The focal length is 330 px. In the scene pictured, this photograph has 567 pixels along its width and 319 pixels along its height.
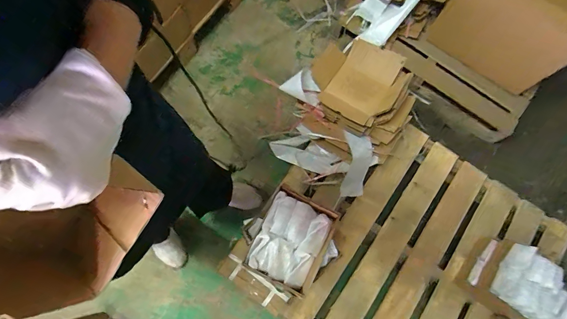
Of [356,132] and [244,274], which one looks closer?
[244,274]

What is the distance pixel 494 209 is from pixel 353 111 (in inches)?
26.42

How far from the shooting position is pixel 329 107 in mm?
1155

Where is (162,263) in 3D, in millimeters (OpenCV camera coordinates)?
(-434, 375, 1189)

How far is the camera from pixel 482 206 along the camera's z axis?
4.063ft

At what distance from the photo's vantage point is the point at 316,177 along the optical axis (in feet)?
3.91

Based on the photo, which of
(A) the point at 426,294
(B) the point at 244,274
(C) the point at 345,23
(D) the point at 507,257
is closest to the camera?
(B) the point at 244,274

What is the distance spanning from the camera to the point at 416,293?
3.725 ft

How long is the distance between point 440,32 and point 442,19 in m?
0.05

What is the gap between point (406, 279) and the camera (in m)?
1.17

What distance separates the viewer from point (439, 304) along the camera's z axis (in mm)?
1128

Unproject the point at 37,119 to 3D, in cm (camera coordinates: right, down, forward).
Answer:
(-16.6, -2.7, 22.6)

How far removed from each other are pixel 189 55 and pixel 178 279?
0.84 metres

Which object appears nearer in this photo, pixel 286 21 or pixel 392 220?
pixel 392 220

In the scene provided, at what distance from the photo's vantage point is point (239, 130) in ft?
4.46

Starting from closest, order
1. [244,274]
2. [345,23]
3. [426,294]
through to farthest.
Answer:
1. [244,274]
2. [426,294]
3. [345,23]

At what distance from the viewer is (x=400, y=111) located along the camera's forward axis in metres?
1.10

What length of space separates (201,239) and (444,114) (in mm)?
1149

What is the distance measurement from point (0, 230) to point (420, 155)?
49.46 inches

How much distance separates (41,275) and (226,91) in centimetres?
112.3

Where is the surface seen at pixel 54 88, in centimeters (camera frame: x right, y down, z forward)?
(-15.7, -4.8, 23.1)

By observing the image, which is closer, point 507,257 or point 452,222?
point 507,257

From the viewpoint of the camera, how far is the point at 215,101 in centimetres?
136.9
